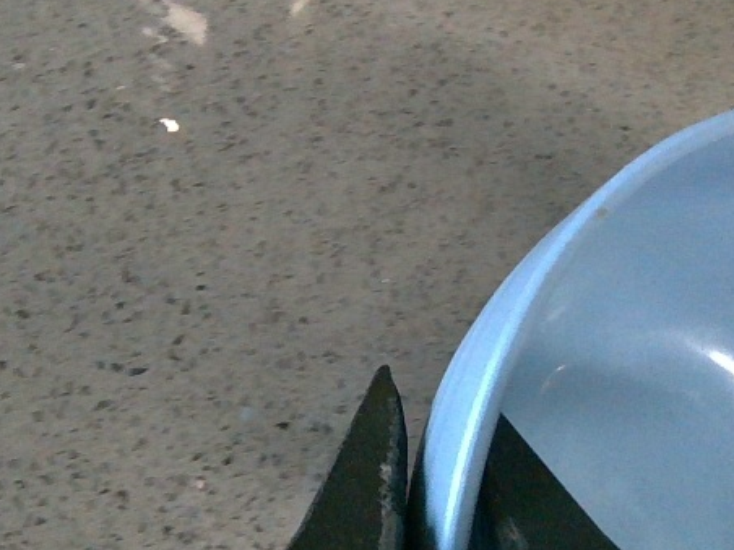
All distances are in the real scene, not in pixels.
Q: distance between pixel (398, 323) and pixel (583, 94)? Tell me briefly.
Estimated: 4.2 in.
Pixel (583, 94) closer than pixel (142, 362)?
No
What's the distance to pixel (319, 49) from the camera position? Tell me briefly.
About 7.9 in from the camera.
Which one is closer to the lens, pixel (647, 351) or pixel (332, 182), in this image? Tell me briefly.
It looks like pixel (647, 351) is nearer.
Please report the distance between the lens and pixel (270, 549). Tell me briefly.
That's 6.1 in.
